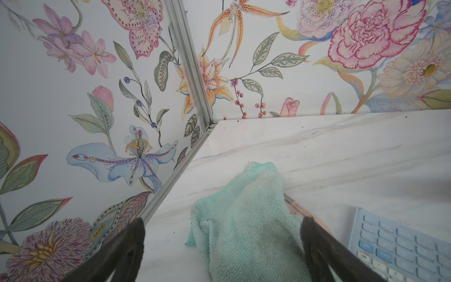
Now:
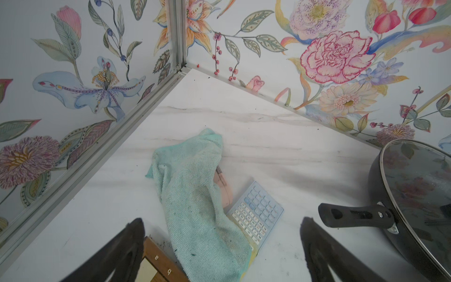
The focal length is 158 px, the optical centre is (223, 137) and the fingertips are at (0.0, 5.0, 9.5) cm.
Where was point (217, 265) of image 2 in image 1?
out of view
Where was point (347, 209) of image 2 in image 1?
out of view
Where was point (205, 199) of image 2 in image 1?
[285, 251]
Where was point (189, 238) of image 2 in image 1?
out of view
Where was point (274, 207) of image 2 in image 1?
[437, 247]
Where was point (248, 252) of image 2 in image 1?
out of view
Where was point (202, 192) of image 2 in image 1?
[275, 237]
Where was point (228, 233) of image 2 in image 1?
out of view
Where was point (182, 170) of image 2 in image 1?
[232, 211]
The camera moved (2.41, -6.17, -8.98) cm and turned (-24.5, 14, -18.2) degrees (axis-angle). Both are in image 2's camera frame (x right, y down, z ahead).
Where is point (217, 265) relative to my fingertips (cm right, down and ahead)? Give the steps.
Match in image 1: out of view, so can't triangulate
Depth by eye ~ 23.7 cm
Right of the camera ~ -0.9 cm
Down from the camera ~ 17.9 cm
From the fingertips = (right, down, depth) - fingertips = (-0.9, 17.9, 23.7) - (0.0, 5.0, 9.5) = (-0.9, 12.9, 14.2) cm
Would closing now pinch that exact spot? no
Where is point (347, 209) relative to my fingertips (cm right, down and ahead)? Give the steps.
Match in image 1: out of view, so can't triangulate
Depth by eye ~ 23.6 cm
Right of the camera ~ 18.5 cm
Down from the camera ~ 10.0 cm
From the fingertips = (right, down, depth) - fingertips = (18.5, 10.0, 23.6) - (0.0, 5.0, 9.5) = (18.5, 5.0, 14.1) cm
Would closing now pinch that exact spot? no
